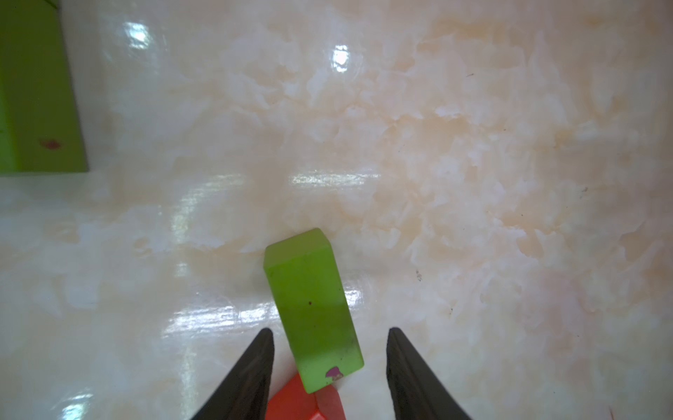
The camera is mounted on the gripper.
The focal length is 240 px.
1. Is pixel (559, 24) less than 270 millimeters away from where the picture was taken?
Yep.
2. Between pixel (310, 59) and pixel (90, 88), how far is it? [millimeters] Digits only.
95
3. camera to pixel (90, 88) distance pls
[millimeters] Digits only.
99
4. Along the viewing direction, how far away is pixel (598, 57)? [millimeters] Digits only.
161
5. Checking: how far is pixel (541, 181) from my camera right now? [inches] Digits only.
6.4
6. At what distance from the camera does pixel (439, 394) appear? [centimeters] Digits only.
6.2
